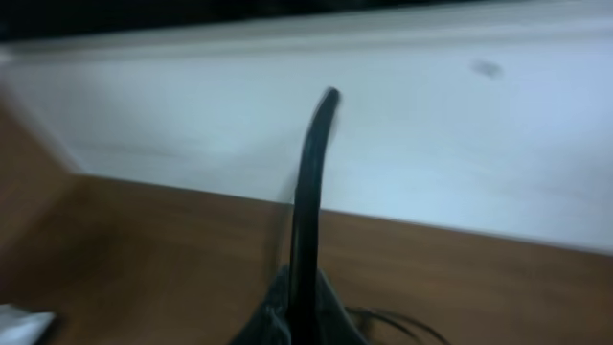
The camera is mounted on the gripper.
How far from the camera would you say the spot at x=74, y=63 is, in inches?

24.7 inches

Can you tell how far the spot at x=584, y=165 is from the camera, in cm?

43.6 centimetres

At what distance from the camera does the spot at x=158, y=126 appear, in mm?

684 millimetres

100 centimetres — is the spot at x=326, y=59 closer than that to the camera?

Yes

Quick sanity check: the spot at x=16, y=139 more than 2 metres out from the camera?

No

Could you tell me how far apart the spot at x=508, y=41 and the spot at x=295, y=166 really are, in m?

0.400 metres

